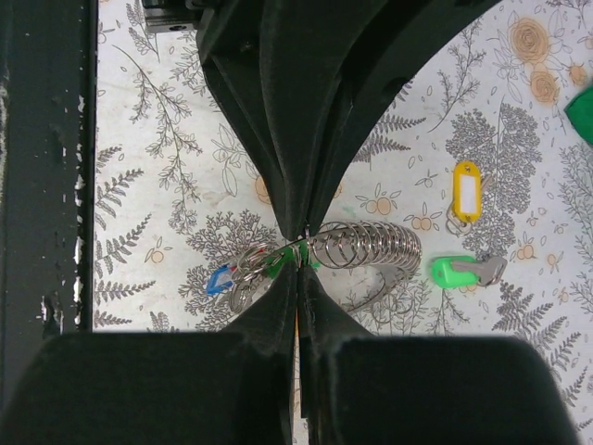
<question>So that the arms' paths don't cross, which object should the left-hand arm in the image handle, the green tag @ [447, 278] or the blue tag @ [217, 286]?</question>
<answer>The blue tag.</answer>
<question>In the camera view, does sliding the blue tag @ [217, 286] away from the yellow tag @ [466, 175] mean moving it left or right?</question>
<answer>Left.</answer>
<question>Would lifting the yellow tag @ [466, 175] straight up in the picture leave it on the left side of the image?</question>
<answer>No.</answer>
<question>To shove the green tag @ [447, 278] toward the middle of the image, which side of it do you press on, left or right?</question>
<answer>Right.</answer>
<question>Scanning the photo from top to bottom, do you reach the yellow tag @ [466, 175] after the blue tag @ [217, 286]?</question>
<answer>No.</answer>
